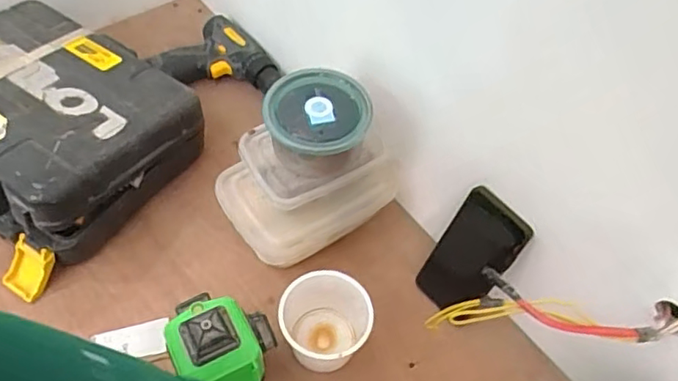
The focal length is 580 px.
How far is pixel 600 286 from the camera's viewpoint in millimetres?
632

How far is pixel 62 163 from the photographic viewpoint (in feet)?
2.060

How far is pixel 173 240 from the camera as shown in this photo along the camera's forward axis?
0.723 m

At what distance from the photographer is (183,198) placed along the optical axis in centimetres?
78.0

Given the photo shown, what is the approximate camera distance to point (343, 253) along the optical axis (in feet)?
2.396

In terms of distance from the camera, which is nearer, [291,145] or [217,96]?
[291,145]

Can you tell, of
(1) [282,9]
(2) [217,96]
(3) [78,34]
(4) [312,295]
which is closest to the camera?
(4) [312,295]

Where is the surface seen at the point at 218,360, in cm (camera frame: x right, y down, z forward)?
(-11.3, 15.9, 54.1)

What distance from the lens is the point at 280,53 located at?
1.134 m

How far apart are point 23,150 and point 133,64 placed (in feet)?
0.635

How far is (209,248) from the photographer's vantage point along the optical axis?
0.713 m

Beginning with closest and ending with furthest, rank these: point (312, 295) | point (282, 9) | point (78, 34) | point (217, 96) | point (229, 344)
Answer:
point (229, 344), point (312, 295), point (78, 34), point (217, 96), point (282, 9)

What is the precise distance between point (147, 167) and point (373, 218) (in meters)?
0.287

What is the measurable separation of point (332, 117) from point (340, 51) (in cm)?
56.1

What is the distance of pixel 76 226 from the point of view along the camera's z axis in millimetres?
652

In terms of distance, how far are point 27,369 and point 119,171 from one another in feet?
1.185

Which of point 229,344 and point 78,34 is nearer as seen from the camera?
point 229,344

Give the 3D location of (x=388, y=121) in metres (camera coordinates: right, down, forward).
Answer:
(0.057, -0.079, 0.663)

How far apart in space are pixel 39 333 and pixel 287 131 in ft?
1.060

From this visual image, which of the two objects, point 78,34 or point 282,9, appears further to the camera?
point 282,9

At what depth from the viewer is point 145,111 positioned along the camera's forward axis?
697 millimetres

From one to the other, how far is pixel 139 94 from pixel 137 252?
19.5 cm

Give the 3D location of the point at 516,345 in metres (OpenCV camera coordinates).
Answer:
(0.208, 0.181, 0.676)
